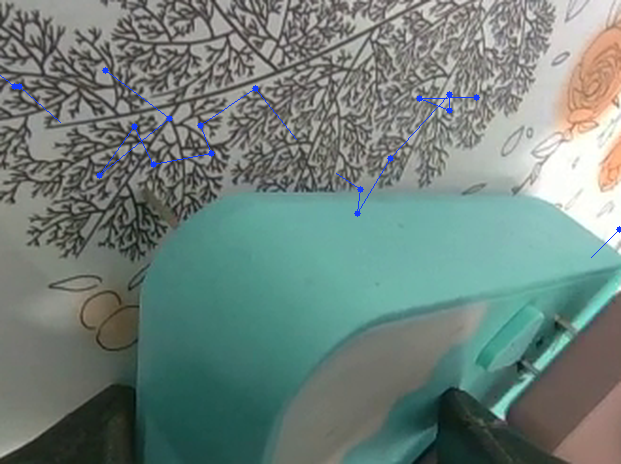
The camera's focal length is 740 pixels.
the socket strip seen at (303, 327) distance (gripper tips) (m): 0.049
